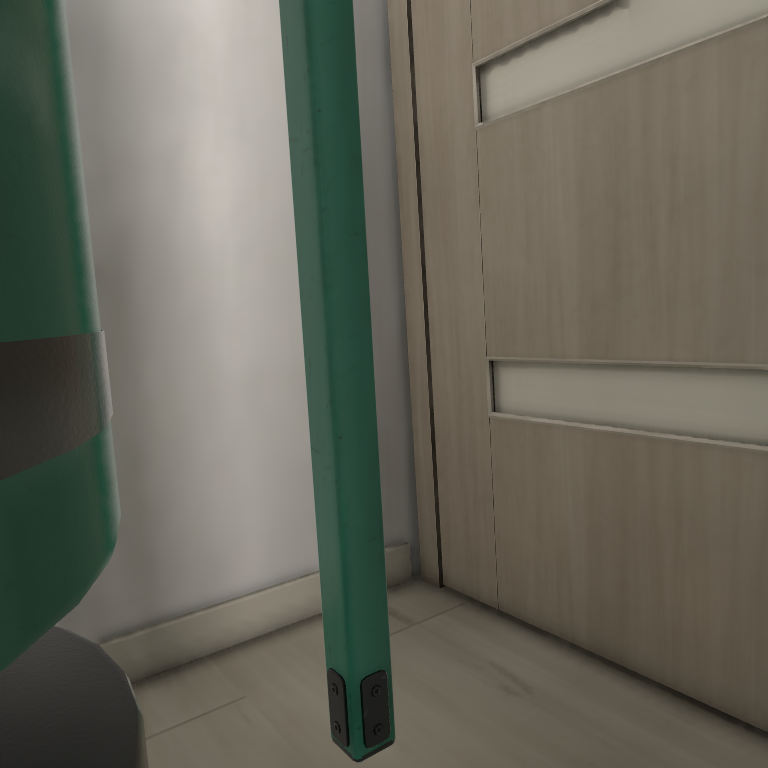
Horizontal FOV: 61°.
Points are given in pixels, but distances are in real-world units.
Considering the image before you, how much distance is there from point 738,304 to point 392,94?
0.691 m

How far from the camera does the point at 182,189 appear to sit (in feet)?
2.962

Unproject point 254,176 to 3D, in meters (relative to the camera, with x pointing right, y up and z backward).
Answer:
(-0.192, 0.308, -0.964)

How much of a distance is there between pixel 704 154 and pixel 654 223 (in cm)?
8.5

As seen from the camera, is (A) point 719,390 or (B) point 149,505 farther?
(B) point 149,505

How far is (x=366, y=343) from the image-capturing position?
1.176ft

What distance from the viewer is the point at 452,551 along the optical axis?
1.091 metres

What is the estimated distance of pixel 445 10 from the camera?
0.957 metres

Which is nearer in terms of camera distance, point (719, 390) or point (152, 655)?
point (719, 390)

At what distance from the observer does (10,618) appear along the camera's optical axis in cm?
5.8

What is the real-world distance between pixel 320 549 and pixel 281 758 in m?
0.471

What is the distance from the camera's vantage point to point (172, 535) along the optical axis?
92.0cm

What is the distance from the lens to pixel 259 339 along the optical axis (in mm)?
983

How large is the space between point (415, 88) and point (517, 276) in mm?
372

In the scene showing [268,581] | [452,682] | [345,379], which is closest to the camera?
[345,379]

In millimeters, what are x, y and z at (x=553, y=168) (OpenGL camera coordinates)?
(218, 277, -837)

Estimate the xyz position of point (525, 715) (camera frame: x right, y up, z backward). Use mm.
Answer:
(167, -390, -765)

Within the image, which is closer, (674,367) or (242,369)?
(674,367)

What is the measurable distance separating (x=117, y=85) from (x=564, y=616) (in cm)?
93.4

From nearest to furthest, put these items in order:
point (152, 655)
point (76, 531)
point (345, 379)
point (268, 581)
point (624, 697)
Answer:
point (76, 531) < point (345, 379) < point (624, 697) < point (152, 655) < point (268, 581)

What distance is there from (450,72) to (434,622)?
32.76 inches

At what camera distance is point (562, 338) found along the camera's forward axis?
857 millimetres

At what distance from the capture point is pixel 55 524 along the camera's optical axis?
0.216 feet
